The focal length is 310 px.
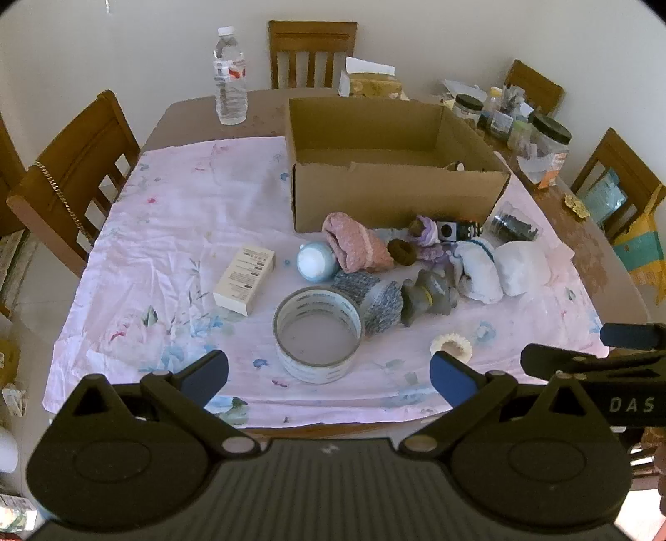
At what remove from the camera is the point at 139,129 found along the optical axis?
1263 mm

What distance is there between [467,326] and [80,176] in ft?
2.253

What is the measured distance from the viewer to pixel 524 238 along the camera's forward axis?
15.07 inches

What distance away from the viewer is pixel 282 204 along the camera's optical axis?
42.9 cm

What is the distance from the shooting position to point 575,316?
13.77 inches

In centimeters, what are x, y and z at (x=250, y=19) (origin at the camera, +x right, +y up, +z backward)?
(-34.4, 113.2, -95.9)

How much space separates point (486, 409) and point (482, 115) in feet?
2.862

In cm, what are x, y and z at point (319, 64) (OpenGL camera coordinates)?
(-4.8, 98.7, -117.0)

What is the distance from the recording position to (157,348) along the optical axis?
289 millimetres

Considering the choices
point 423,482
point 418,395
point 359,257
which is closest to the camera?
point 423,482

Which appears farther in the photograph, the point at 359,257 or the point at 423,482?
the point at 359,257

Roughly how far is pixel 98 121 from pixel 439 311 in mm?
723

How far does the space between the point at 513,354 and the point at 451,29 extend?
154.7 cm

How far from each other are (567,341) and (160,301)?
1.726ft

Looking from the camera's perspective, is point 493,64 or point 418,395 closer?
point 418,395

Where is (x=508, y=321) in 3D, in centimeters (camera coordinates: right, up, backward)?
(22.4, -5.2, -34.0)

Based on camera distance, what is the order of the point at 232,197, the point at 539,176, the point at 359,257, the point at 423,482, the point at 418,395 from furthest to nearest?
the point at 539,176, the point at 232,197, the point at 359,257, the point at 418,395, the point at 423,482

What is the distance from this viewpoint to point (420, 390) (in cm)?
28.8

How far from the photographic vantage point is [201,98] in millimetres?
679

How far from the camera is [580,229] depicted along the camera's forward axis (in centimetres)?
47.7

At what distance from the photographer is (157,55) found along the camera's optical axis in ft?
3.211

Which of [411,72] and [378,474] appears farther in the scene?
[411,72]

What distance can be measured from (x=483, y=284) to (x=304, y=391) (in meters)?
0.232
